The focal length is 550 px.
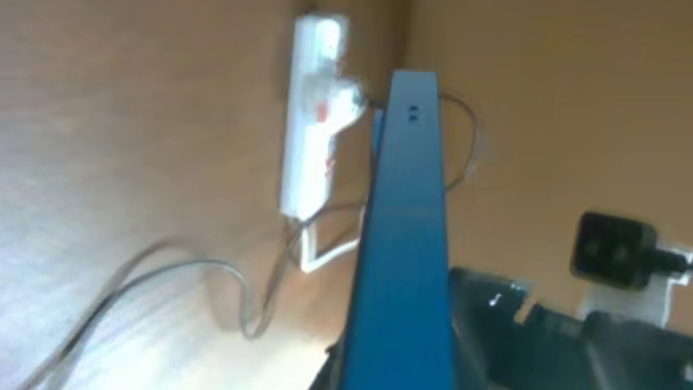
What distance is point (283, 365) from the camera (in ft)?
2.282

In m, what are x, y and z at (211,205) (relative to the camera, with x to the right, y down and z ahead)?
(-0.108, 0.007, 0.463)

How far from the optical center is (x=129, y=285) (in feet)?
1.290

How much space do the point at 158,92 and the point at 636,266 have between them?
0.320 m

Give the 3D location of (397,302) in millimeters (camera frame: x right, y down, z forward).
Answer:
(8, 17, 86)

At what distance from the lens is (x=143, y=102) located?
365mm

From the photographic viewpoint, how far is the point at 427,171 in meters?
0.113

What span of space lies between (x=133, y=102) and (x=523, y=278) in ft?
2.426

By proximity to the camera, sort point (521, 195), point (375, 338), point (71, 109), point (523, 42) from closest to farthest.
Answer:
point (375, 338) → point (71, 109) → point (523, 42) → point (521, 195)

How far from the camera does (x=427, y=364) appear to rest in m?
0.077

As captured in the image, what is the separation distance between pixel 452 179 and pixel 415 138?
2.693 feet

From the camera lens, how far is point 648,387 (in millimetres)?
240

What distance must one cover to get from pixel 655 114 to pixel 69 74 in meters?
0.765

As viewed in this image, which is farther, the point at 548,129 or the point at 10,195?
the point at 548,129

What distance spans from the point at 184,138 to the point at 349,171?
1.200 ft

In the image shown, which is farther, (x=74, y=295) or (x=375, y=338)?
(x=74, y=295)

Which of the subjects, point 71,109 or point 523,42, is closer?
point 71,109

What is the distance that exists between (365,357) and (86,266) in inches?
12.54

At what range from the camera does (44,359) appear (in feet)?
1.116

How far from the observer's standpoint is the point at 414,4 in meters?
0.875

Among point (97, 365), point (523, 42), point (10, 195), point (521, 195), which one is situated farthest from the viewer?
point (521, 195)

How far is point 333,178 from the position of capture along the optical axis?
2.341ft

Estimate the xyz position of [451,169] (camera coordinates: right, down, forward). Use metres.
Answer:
(0.182, -0.044, 0.925)
